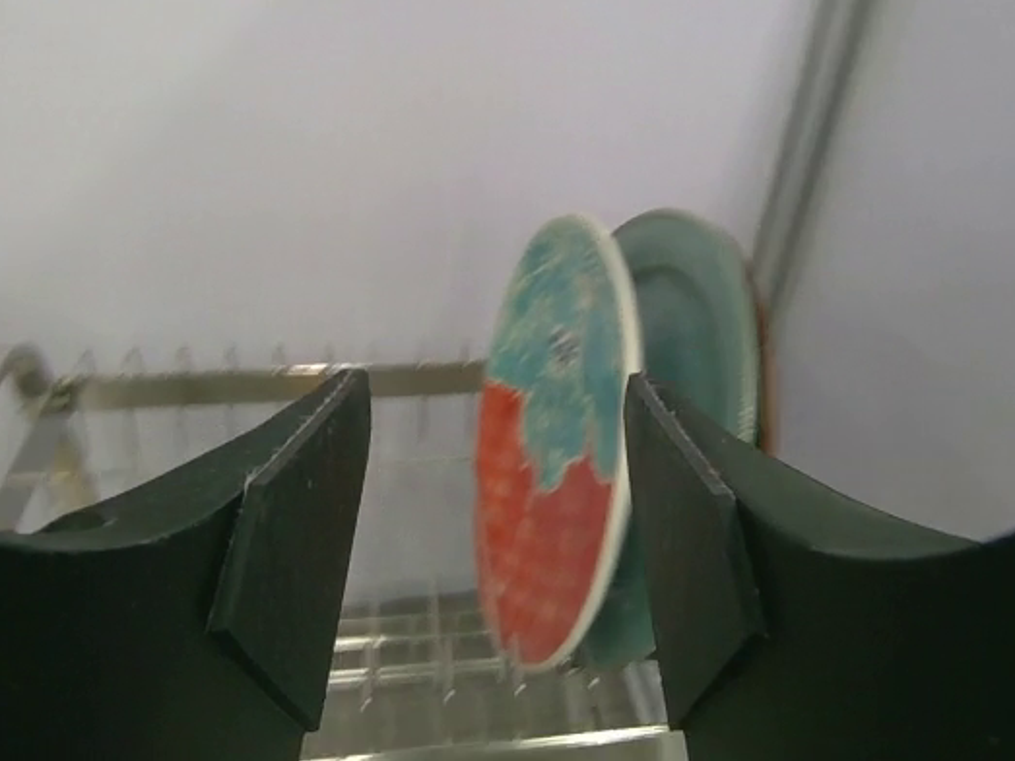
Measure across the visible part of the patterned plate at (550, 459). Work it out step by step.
Actual span ≈ 20.6 cm
Edges: (537, 669), (573, 216)
Span in pixels = sqrt((573 - 537)^2 + (669 - 216)^2) = 454 px
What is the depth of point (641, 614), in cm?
30.6
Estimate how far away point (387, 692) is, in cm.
69.0
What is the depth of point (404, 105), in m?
0.48
